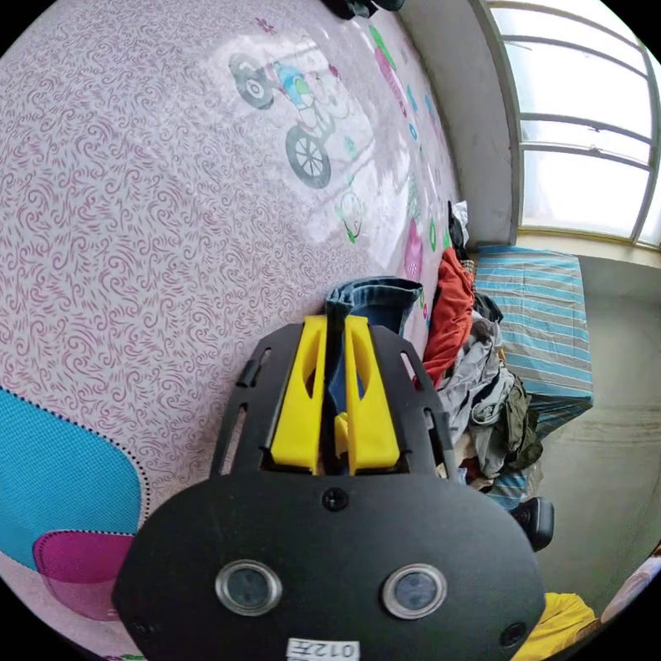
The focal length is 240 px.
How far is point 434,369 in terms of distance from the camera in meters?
0.507

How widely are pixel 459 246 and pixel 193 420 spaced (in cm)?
119.7

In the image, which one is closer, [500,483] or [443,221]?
[443,221]

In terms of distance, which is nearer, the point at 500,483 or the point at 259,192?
the point at 259,192

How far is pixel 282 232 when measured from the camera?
16.3 centimetres

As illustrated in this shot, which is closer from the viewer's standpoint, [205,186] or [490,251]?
[205,186]

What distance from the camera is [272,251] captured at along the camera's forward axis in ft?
0.517

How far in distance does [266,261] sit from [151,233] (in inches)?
3.07

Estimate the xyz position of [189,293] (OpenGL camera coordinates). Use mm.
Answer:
(-75, 19, -112)

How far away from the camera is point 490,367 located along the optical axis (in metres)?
0.659

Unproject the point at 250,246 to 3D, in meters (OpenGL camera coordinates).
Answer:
(-0.052, 0.054, -0.142)

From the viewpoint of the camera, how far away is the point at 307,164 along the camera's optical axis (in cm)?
17.3

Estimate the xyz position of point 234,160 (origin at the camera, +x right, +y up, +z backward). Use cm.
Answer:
(-6.2, 11.0, -12.0)

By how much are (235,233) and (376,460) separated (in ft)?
0.459

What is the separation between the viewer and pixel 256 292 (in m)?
0.150

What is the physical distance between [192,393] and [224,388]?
0.071 ft

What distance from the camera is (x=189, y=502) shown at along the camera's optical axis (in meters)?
0.043

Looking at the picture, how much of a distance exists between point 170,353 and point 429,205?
65.6cm

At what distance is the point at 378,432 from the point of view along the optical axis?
7.0 centimetres

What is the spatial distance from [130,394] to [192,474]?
0.215 feet

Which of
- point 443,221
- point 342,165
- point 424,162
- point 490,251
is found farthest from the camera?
point 490,251

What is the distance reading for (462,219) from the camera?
1.024 m

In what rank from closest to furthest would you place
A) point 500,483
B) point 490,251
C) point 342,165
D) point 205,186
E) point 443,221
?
point 205,186 < point 342,165 < point 443,221 < point 500,483 < point 490,251
